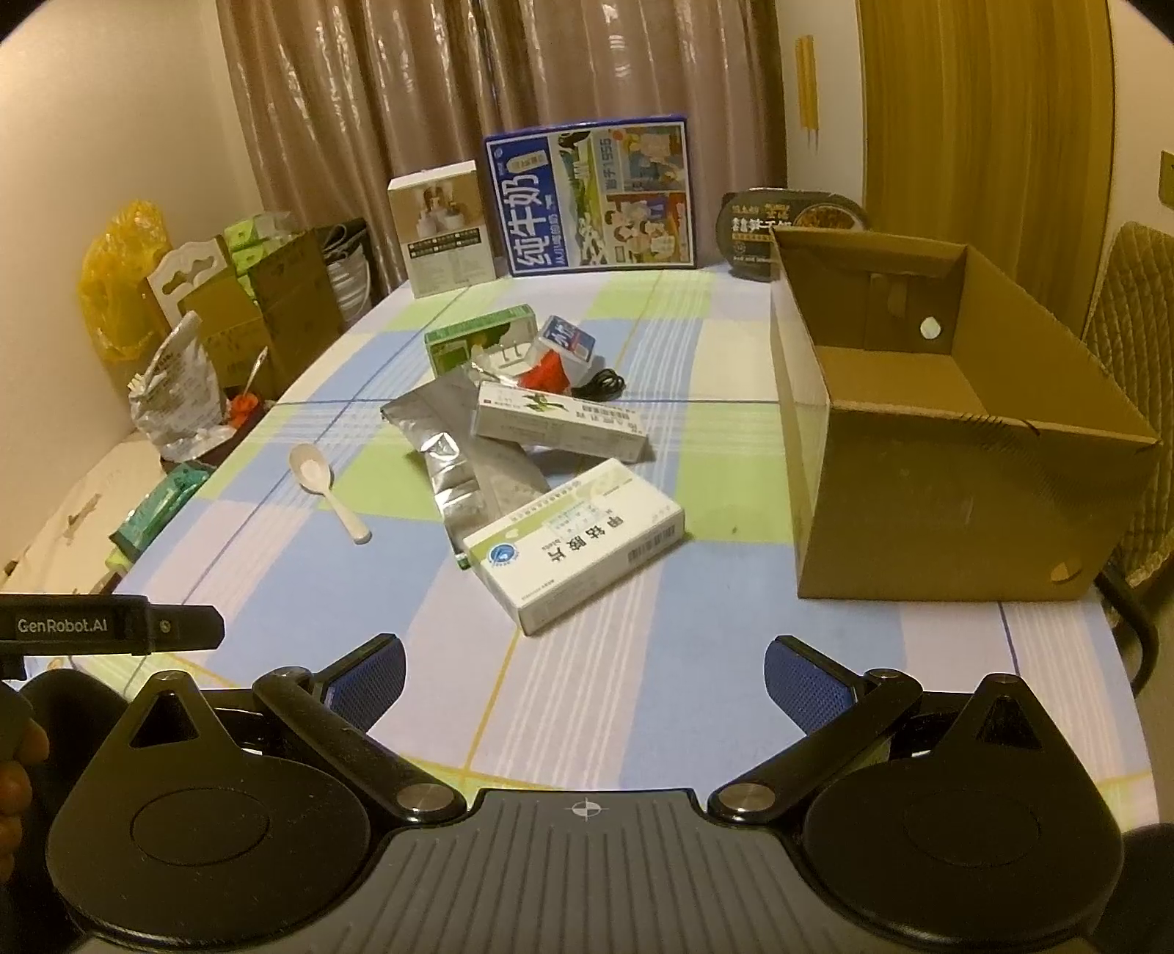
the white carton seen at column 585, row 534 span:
12.3cm
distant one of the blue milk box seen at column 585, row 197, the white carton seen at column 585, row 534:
The blue milk box
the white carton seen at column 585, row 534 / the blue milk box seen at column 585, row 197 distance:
56.2cm
